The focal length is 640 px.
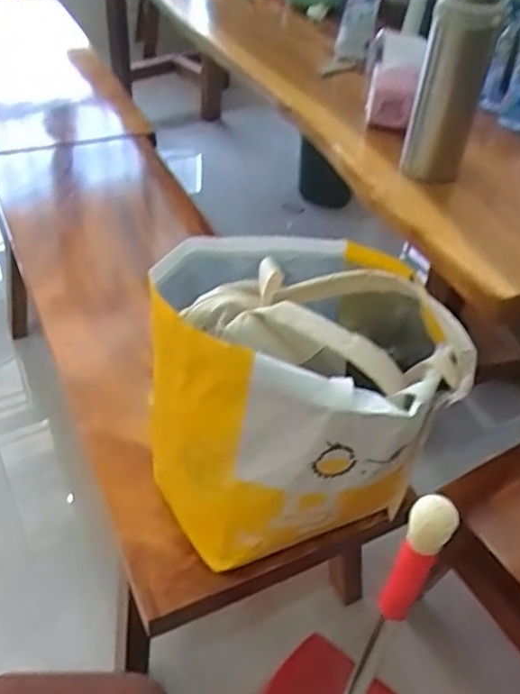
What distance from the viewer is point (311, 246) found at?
2.712 ft

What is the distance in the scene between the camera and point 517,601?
95.8 cm

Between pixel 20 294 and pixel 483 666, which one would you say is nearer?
pixel 483 666

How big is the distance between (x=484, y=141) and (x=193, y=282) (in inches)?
25.47

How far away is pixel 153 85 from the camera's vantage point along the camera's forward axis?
8.199 feet

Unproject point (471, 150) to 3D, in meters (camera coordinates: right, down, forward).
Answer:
(0.384, -0.355, 1.146)

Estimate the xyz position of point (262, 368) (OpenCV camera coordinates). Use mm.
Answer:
(3, 21, 647)

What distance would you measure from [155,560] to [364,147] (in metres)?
0.716

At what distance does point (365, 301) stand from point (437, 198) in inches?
8.30

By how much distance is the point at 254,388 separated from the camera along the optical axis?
657 millimetres

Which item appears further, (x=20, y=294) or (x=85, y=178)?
(x=85, y=178)

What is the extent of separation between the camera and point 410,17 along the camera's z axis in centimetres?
129.1

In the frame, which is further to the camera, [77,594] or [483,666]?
[77,594]

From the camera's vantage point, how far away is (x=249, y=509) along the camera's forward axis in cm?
73.7

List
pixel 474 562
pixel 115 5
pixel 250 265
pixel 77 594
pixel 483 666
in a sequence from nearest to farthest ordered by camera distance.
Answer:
pixel 250 265 → pixel 474 562 → pixel 483 666 → pixel 77 594 → pixel 115 5

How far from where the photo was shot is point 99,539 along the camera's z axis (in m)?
1.512

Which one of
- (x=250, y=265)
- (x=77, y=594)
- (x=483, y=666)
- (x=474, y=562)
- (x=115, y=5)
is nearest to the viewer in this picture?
(x=250, y=265)

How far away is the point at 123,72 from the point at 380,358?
1991 millimetres

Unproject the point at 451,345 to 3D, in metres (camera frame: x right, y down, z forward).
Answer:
(0.215, -0.002, 0.715)

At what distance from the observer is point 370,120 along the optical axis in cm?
104.8

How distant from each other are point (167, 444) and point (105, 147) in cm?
117.1

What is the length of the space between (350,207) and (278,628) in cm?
143.0

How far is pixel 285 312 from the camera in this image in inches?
28.08
